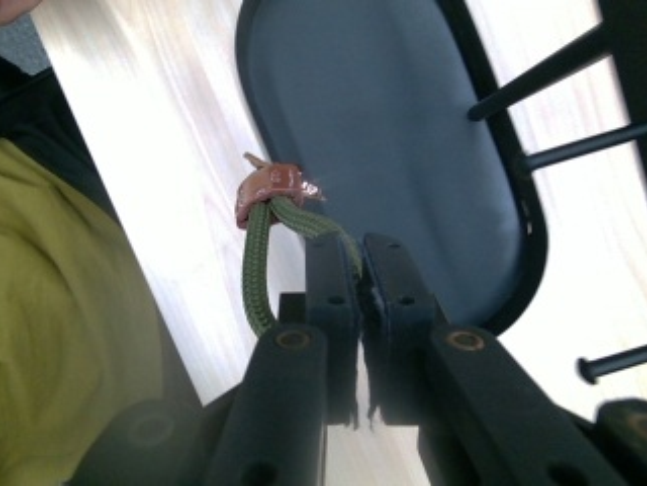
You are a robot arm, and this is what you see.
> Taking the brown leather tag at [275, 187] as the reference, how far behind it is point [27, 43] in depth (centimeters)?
71.8
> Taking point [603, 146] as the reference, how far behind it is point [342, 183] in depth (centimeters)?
18.4
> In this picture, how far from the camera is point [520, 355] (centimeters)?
34.0
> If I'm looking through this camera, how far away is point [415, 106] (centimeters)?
31.3
